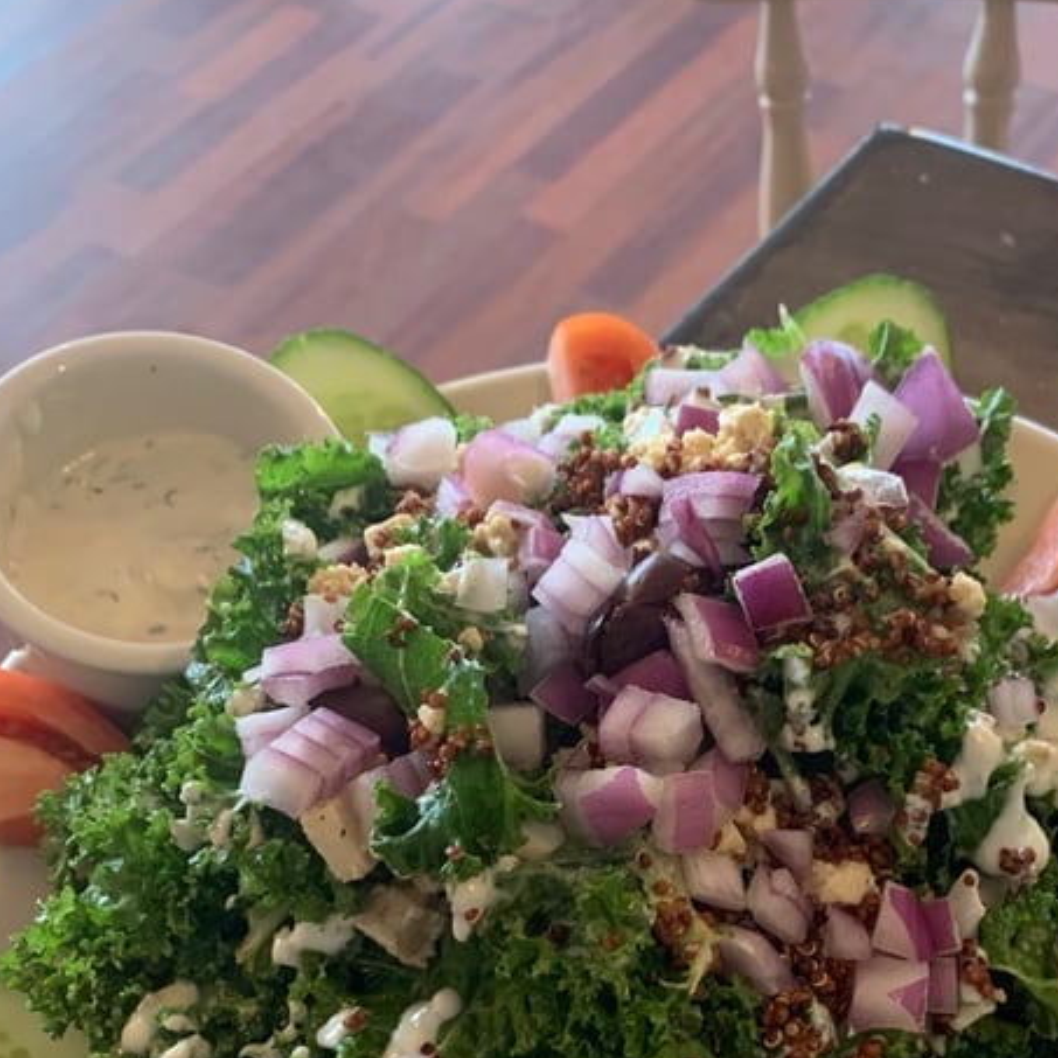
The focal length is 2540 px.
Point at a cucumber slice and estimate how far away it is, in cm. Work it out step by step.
Location: (358, 381)
Endpoints: (276, 346), (449, 416)
Size in pixels = √((449 − 276)² + (416 − 346)²) = 187 px
True size ≈ 4.2 cm
Depth = focal length × true size ÷ size in pixels = 2540 × 4.2 ÷ 187 = 57.0 cm
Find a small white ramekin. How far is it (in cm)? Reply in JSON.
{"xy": [75, 426], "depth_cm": 56.1}
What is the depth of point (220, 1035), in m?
0.477
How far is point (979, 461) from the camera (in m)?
0.531
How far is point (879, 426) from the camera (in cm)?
50.3
